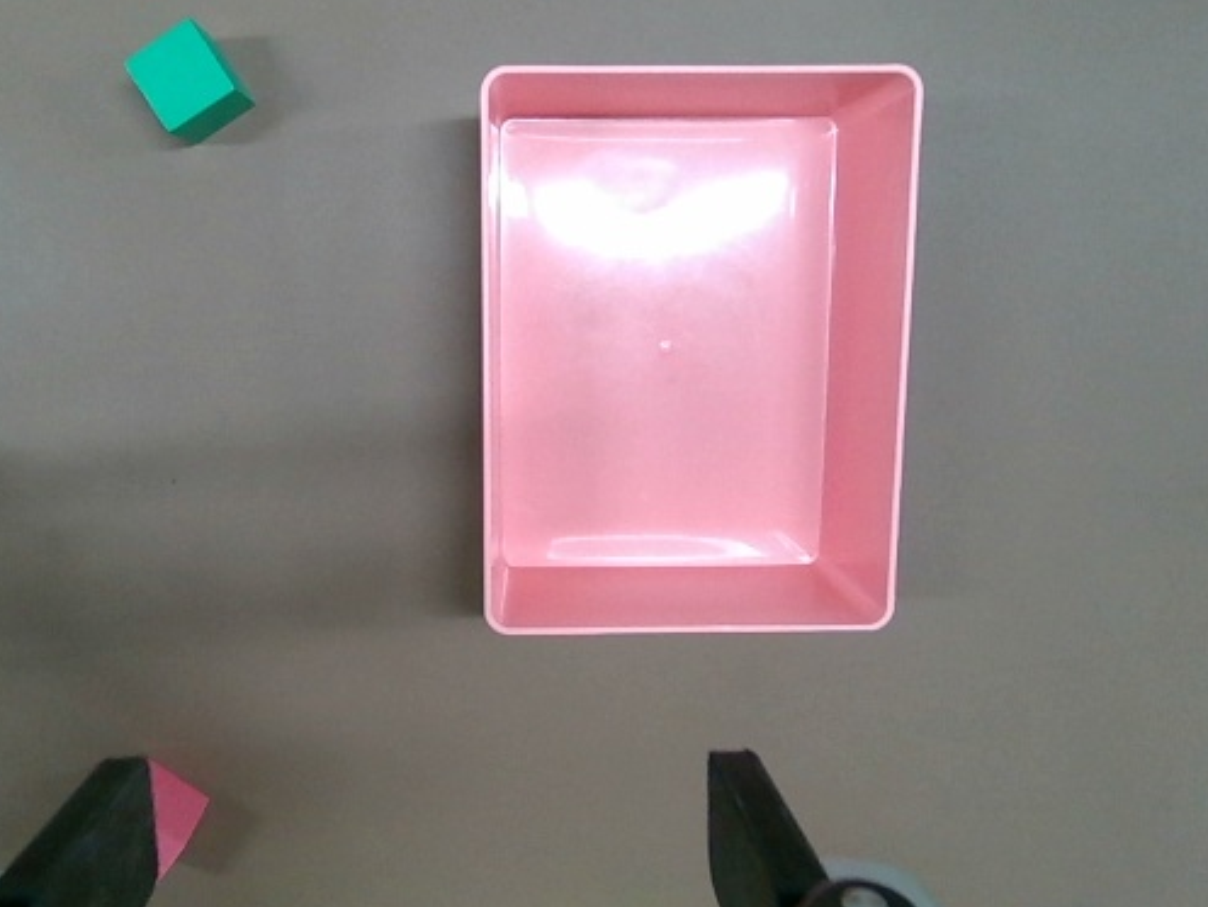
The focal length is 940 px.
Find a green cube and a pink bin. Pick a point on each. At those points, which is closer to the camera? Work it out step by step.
Green cube: pixel (183, 74), depth ≈ 55.5 cm
Pink bin: pixel (701, 227), depth ≈ 61.6 cm
Depths: 55.5 < 61.6
Closer to the camera: green cube
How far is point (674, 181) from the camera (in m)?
0.611
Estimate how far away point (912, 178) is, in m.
0.523
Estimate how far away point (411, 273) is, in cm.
62.1
